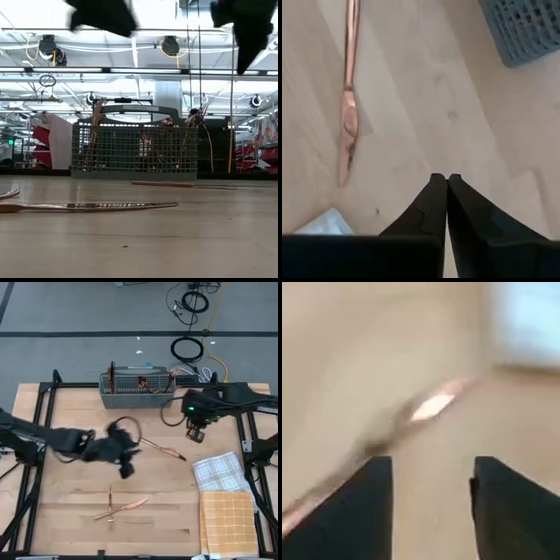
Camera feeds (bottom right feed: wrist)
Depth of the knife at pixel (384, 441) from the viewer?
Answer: About 36.4 cm from the camera.
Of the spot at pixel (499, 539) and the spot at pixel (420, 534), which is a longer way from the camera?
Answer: The more distant is the spot at pixel (420, 534).
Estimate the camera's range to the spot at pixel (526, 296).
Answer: About 40.8 cm from the camera.
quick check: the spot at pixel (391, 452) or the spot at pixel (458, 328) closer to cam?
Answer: The spot at pixel (391, 452) is nearer the lens.
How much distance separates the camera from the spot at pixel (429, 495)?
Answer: The camera is 34.3 cm from the spot at pixel (429, 495).
